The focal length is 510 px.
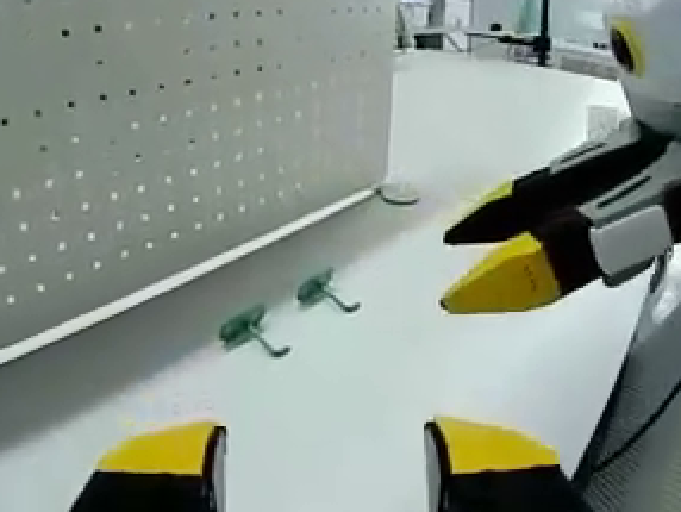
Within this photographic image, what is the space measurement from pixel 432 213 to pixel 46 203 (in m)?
0.420

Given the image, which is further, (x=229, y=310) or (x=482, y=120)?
(x=482, y=120)

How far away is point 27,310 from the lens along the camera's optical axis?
1.073 feet

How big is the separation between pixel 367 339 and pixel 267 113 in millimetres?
225

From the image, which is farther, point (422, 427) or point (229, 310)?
point (229, 310)

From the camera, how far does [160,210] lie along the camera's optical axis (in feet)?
1.303

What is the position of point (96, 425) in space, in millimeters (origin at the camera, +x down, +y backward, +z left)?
(114, -288, 155)

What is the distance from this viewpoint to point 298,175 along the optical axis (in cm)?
51.7

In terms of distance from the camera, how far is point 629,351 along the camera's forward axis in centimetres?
36.6

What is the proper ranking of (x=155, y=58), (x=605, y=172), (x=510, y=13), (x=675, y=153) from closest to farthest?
(x=675, y=153) < (x=605, y=172) < (x=155, y=58) < (x=510, y=13)

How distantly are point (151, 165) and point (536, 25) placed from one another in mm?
2290

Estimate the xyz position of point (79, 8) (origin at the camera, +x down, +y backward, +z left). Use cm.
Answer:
(-16.2, -27.6, 17.6)

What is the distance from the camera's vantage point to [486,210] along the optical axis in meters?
0.263

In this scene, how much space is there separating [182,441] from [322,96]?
1.484 feet

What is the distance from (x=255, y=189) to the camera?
18.74 inches

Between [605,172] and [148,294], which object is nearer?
[605,172]

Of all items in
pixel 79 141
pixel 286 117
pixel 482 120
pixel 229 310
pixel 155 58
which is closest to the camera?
pixel 79 141

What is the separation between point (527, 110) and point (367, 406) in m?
0.993

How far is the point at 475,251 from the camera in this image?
513 millimetres

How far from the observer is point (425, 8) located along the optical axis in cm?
362.0

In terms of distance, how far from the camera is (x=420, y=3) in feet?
11.611

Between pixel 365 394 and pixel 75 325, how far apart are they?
233 mm

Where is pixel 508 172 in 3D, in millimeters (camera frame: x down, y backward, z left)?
(-121, -725, -254)
